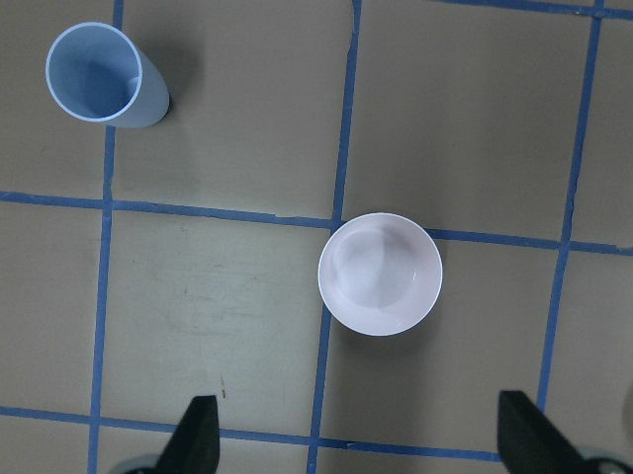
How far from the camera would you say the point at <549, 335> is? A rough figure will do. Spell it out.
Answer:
Forty-nine centimetres
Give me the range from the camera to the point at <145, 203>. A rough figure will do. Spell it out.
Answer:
Forty-eight centimetres
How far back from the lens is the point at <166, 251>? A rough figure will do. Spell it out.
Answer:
Forty-eight centimetres
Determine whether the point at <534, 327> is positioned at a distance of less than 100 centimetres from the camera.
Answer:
Yes
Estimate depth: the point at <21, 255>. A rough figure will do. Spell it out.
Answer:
Forty-nine centimetres
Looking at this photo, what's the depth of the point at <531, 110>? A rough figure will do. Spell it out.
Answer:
Forty-seven centimetres
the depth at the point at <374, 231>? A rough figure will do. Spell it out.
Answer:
Forty-eight centimetres
